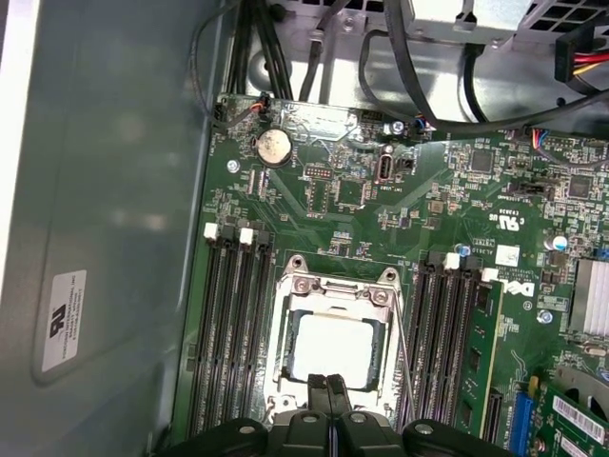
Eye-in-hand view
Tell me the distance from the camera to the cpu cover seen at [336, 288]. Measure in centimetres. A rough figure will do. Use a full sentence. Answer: Seen from the camera, the cpu cover seen at [336, 288] lies at a depth of 22 centimeters.
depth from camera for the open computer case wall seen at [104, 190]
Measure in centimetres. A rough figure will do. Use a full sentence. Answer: In camera coordinates, the open computer case wall seen at [104, 190] has a depth of 13 centimeters.
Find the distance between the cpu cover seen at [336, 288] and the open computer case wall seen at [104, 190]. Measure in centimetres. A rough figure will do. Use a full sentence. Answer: Measured in 3D, the distance from the cpu cover seen at [336, 288] to the open computer case wall seen at [104, 190] is 13 centimeters.
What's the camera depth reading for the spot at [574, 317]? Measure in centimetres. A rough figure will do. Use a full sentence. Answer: Relative to the camera, the spot at [574, 317] sits at a depth of 21 centimeters.
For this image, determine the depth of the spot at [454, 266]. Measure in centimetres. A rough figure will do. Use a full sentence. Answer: In camera coordinates, the spot at [454, 266] has a depth of 20 centimeters.
